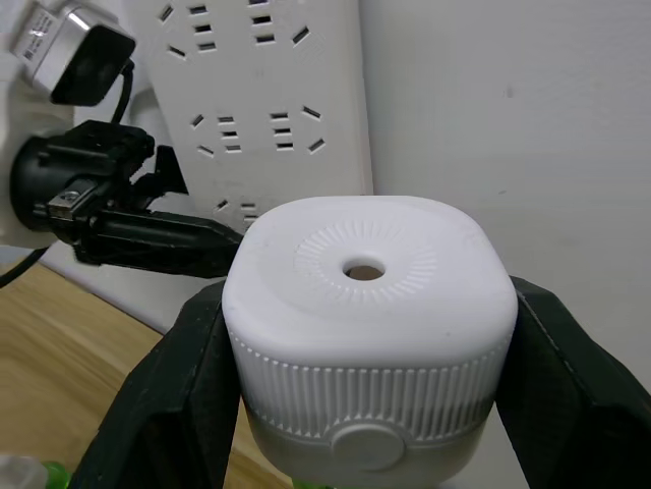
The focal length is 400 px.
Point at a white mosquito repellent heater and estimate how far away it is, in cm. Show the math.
Pixel: (371, 306)
Opposite edges: (232, 342), (509, 342)
Apparent size = 509 − 232 = 277 px
Physical size ≈ 4.9 cm
Depth = focal length × physical size ÷ apparent size = 400 × 4.9 ÷ 277 = 7.1 cm
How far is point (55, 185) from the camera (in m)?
0.16
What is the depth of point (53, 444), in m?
0.37
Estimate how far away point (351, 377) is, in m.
0.06
